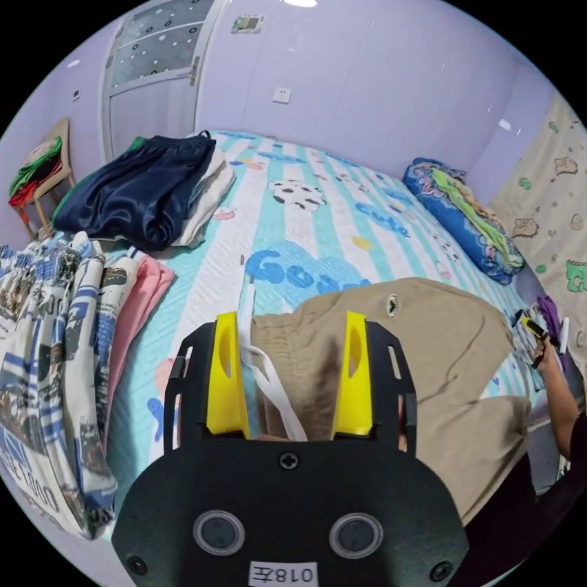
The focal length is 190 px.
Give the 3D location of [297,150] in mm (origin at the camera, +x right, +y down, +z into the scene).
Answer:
(27, -894, 1033)

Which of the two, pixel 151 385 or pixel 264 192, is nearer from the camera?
pixel 151 385

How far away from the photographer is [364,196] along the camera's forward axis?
0.777 m

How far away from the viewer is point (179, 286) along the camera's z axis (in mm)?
271

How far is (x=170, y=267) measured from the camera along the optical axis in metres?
0.290

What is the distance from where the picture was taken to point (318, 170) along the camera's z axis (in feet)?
2.748

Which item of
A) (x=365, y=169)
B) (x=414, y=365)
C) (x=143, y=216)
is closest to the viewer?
(x=143, y=216)

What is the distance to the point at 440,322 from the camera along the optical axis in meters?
0.392

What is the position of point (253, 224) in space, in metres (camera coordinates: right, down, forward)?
(-0.090, -0.159, 0.424)

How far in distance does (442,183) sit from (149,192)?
1.632 metres

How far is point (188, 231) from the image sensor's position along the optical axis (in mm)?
307

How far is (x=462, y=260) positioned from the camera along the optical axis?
73.6cm

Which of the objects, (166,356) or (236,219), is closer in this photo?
(166,356)

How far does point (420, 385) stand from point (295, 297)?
0.269 metres

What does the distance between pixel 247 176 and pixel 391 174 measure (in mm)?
1331

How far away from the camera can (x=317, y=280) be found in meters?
0.369

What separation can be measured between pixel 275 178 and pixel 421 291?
588 mm

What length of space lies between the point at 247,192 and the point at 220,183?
82mm

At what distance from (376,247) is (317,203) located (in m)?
0.225

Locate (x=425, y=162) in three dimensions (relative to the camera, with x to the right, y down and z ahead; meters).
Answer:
(1.047, -1.083, 1.145)

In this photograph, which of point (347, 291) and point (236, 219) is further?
point (236, 219)

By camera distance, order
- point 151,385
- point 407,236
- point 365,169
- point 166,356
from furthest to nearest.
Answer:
point 365,169 → point 407,236 → point 166,356 → point 151,385

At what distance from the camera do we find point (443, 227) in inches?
38.22
